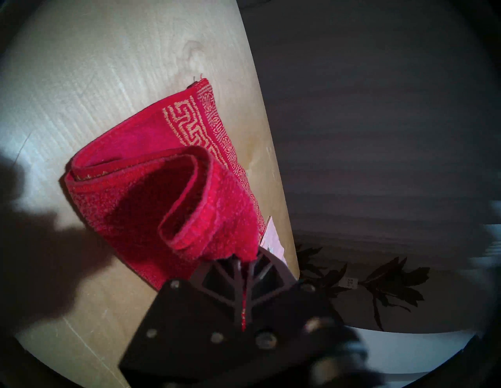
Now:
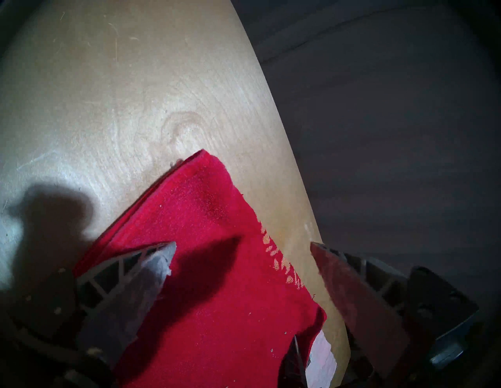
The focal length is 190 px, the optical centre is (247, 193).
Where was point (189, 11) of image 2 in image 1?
out of view
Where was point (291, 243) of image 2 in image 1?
[257, 156]
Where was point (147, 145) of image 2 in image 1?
[175, 58]
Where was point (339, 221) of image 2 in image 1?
[290, 165]
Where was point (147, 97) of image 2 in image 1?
[175, 27]
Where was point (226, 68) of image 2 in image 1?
[219, 14]
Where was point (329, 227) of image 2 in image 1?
[282, 171]
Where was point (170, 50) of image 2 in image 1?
out of view
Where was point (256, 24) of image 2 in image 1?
out of view
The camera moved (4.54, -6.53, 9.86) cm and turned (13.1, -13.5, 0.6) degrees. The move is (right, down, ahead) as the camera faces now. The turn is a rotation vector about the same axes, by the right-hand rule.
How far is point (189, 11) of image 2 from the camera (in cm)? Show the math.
Match in image 1: out of view, so can't triangulate
Depth ≈ 17.5 cm
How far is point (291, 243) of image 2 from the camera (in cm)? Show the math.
Match in image 1: (257, 156)
Lens distortion: small
Corrected for the turn = (257, 156) rotated by (-13.1, 13.5, -0.6) degrees = (303, 199)
Parallax in y = 199 − 243 = -44 px
Pixels from centre = 199 − 193 = 6 px
Depth = (focal length × move down − pixels from centre × move ahead) / parallax = (190 × (-6.53) − 6 × 9.86) / (-44) = (-1240.7 − 59.16) / (-44) = -1299.86 / (-44) = 29.5 cm
